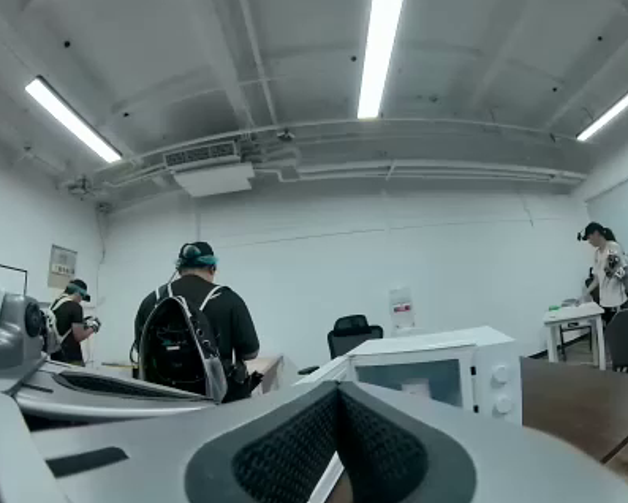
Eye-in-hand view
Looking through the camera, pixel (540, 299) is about 256.3 centimetres away.
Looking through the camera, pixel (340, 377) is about 53.0 centimetres away.
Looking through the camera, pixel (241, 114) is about 254.1 centimetres away.
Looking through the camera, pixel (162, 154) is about 281.5 centimetres away.
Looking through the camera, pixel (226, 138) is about 247.8 centimetres away.
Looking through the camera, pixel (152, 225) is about 330.3 centimetres away.
